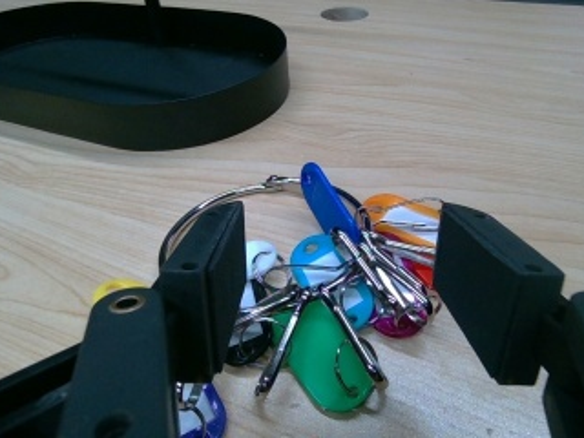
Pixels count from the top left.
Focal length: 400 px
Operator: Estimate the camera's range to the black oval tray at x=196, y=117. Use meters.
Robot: about 0.225 meters
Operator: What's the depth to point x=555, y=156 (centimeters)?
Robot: about 20.9 centimeters
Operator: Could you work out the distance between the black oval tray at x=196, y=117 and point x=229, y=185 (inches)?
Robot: about 1.9 inches
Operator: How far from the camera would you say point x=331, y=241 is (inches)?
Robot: about 6.4 inches
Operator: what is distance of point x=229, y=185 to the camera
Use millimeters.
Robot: about 208 millimeters
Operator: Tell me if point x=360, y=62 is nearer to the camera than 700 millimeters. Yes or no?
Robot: yes
